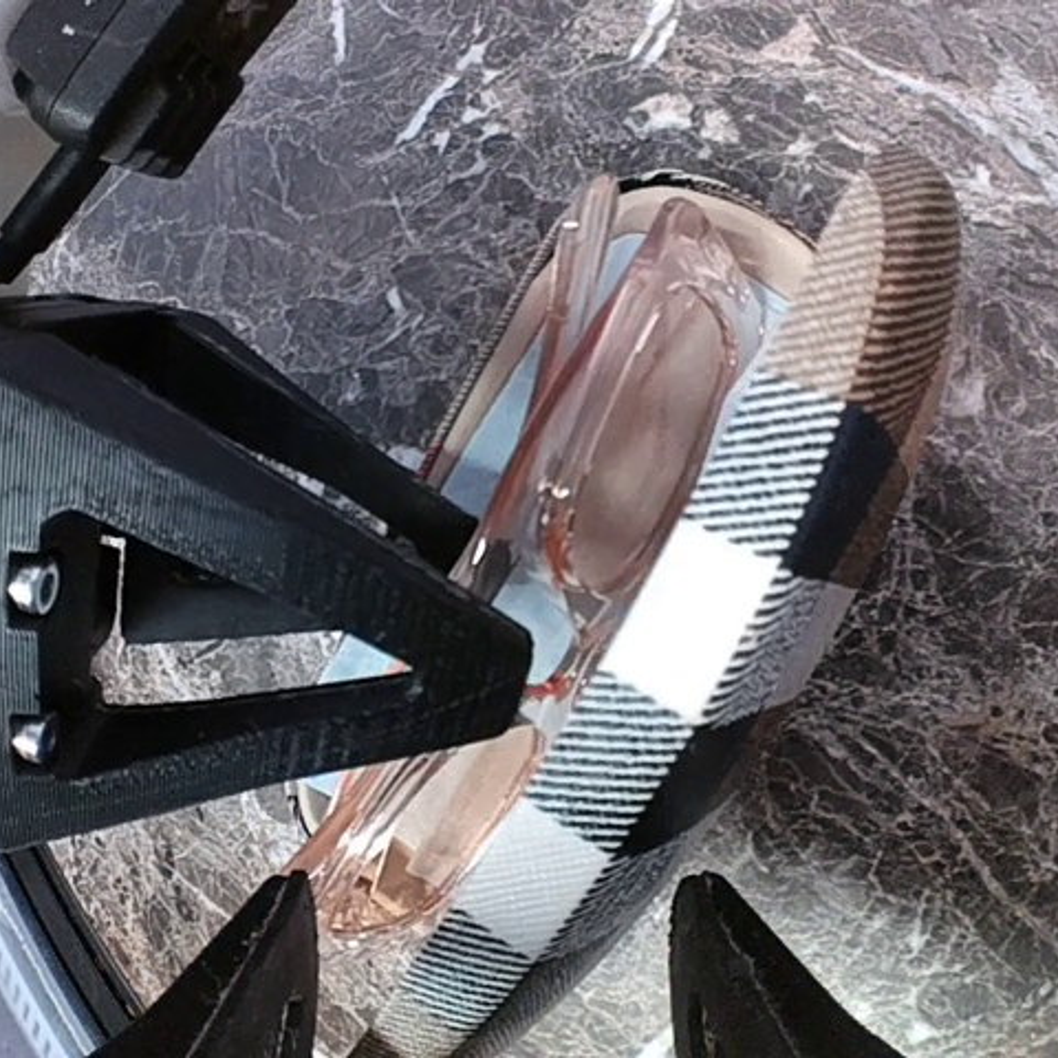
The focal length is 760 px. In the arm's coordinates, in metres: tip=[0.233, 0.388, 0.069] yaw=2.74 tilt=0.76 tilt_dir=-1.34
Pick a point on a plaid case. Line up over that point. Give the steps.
Plaid case: pixel (779, 538)
Spot straight below the gripper: (493, 914)
Offset right in the picture: about 0.041 m
Offset up in the picture: about 0.047 m
Picture right, in the arm's axes = (cos(yaw), sin(yaw)) = (cos(2.74), sin(2.74)) = (-0.920, 0.391)
Picture up, in the arm's axes = (-sin(yaw), cos(yaw)) = (-0.391, -0.920)
Move = offset right * picture right + offset up * picture up = 0.041 * (-0.920, 0.391) + 0.047 * (-0.391, -0.920) = (-0.056, -0.027) m
Target = tip + move = (0.233, 0.388) + (-0.056, -0.027) = (0.177, 0.361) m
Length of the move = sqrt((-0.056)^2 + (-0.027)^2) = 0.062 m
Lined up before moving (within 0.02 m)? 0.062 >= 0.02, so no
